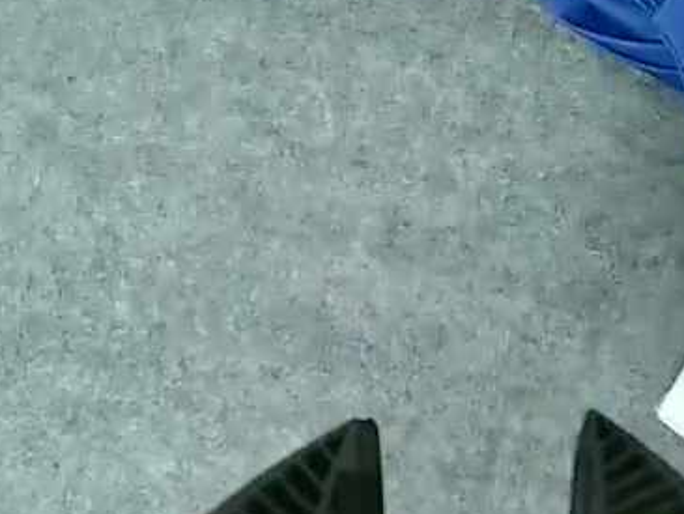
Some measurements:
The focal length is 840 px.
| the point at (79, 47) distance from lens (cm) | 31.6 |
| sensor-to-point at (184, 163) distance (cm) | 30.5 |
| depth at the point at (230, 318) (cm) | 29.7 |
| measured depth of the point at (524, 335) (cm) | 27.9 |
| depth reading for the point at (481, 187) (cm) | 28.6 |
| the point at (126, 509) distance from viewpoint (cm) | 29.7 |
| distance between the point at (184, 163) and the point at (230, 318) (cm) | 5.7 |
